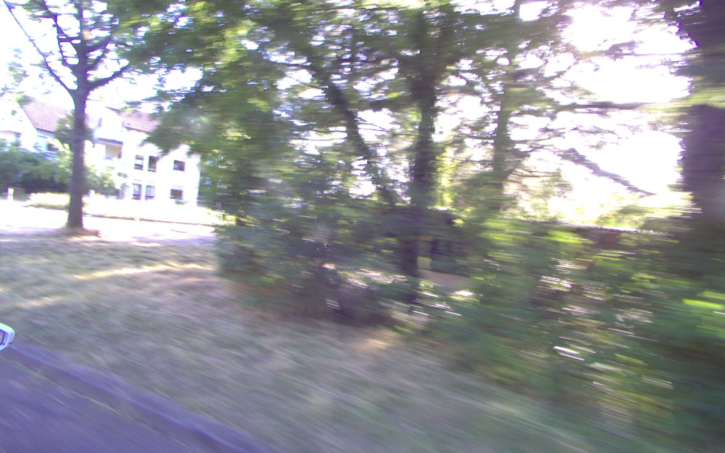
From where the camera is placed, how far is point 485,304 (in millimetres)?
3725

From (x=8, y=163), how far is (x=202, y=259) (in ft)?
103

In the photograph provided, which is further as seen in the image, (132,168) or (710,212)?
(132,168)

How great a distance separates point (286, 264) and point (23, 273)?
463 cm

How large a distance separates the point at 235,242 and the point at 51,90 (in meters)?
11.2

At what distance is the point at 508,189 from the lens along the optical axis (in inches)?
125

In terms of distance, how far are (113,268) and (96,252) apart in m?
1.83

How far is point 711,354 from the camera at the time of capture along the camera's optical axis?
119 inches

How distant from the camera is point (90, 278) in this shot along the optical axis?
19.2ft

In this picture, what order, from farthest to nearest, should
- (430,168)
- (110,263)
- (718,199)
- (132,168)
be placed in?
(132,168)
(110,263)
(430,168)
(718,199)

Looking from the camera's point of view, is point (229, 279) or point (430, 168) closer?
point (229, 279)

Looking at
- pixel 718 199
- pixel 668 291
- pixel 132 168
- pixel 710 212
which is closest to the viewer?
pixel 668 291

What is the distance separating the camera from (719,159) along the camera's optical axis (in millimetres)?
4244

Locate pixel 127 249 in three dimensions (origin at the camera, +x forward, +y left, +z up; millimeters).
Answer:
(8630, 5488, -294)

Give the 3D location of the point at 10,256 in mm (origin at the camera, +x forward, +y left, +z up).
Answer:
(6710, 6366, -353)

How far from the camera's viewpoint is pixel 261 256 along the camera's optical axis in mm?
4762

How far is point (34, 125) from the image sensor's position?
39.9 m

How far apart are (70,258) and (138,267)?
1.45 meters

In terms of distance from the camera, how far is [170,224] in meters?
21.8

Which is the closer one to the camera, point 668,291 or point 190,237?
point 668,291

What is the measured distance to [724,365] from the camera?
2945mm

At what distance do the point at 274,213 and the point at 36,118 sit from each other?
52.4m

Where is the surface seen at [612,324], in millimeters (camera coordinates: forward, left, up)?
(3338, -2227, -759)
